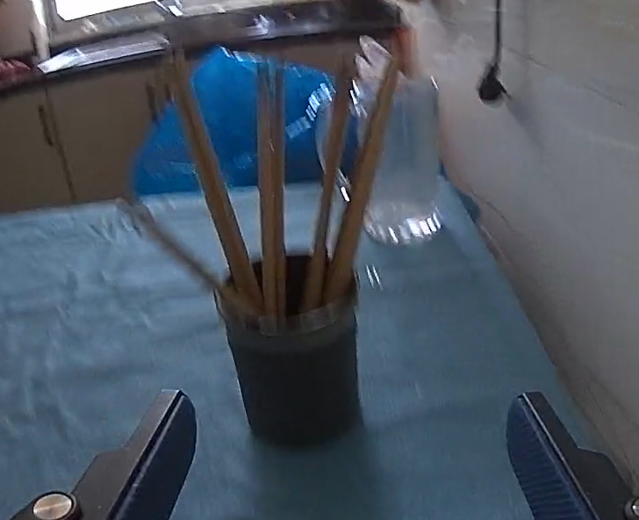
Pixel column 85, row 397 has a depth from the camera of 36.7 cm.
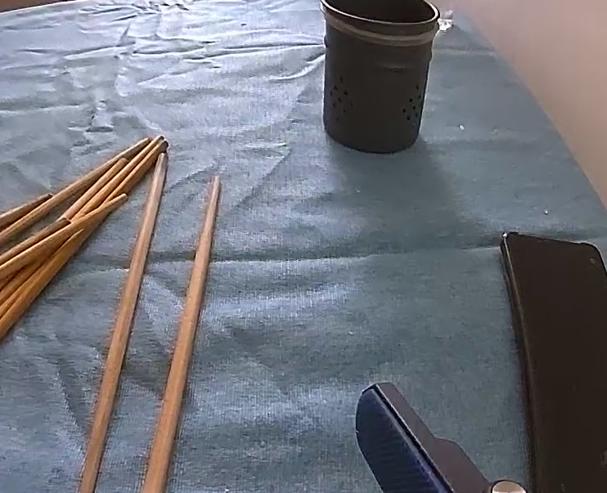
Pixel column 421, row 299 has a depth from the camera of 26.1 cm.
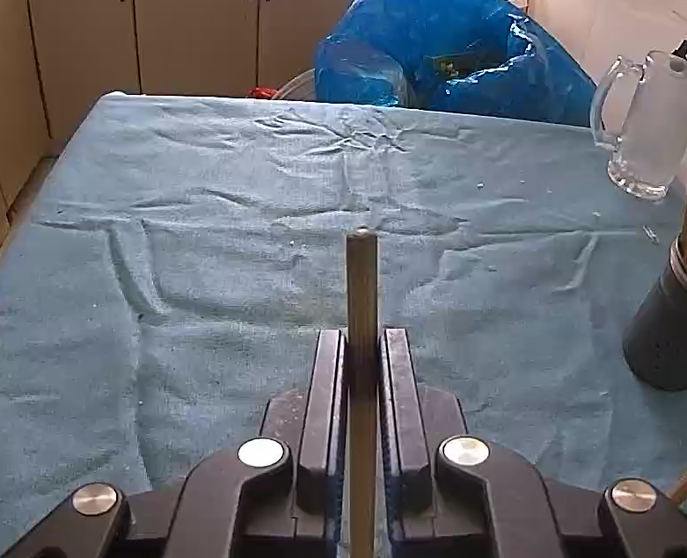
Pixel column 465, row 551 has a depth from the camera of 7.1 cm.
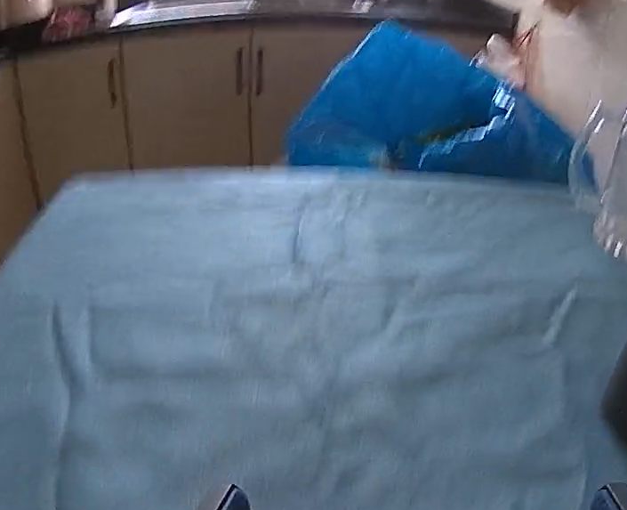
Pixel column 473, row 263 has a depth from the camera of 46.2 cm.
